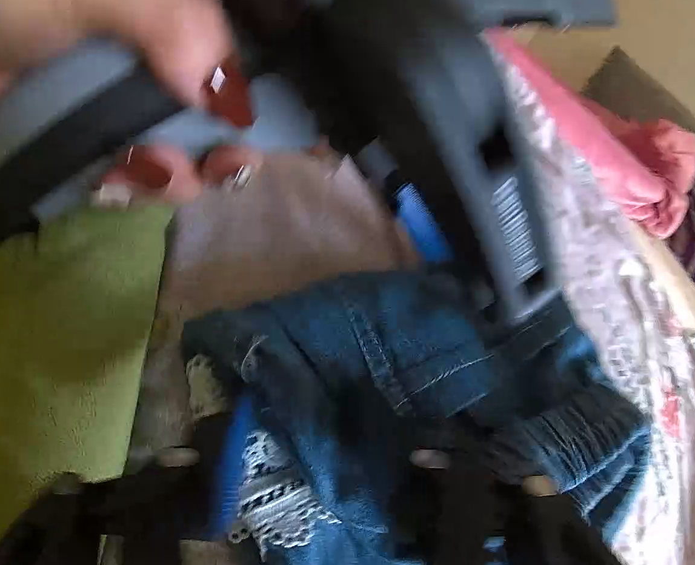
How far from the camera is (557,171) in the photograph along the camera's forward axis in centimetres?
45.0

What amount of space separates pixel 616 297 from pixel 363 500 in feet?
1.214

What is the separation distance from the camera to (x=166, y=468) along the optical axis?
2.60 inches

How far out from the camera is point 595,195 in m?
0.509

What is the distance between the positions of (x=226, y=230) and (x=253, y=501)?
13.5cm

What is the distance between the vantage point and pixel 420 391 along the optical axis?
0.380 ft

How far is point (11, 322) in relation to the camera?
91mm

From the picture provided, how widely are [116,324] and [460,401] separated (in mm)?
122

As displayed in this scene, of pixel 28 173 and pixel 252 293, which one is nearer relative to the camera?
pixel 28 173

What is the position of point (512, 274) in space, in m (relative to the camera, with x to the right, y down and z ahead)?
(0.038, -0.002, 0.079)

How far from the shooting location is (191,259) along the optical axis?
174mm

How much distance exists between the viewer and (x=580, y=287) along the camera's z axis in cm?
29.4

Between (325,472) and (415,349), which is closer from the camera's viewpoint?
(325,472)

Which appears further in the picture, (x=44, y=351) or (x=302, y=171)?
(x=302, y=171)

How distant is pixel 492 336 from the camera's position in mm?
140

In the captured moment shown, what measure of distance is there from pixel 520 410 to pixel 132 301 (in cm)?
14.8

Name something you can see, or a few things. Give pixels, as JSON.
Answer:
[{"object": "pants", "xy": [360, 518]}]

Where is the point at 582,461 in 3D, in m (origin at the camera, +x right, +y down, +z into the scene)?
(0.082, 0.058, 0.097)
